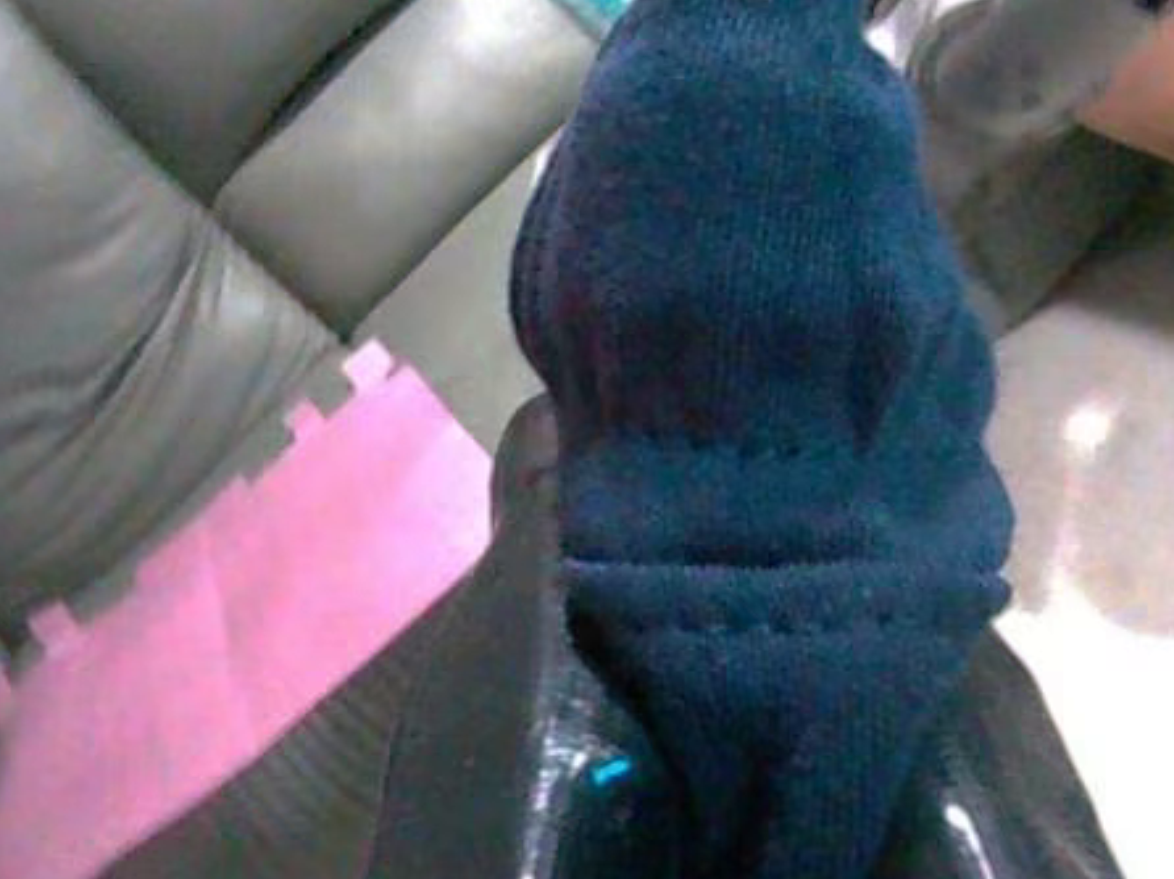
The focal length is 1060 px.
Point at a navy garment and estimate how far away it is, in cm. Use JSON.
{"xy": [754, 343], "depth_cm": 6.0}
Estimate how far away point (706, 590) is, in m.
0.059
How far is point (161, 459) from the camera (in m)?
1.190
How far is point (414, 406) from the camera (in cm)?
103.0
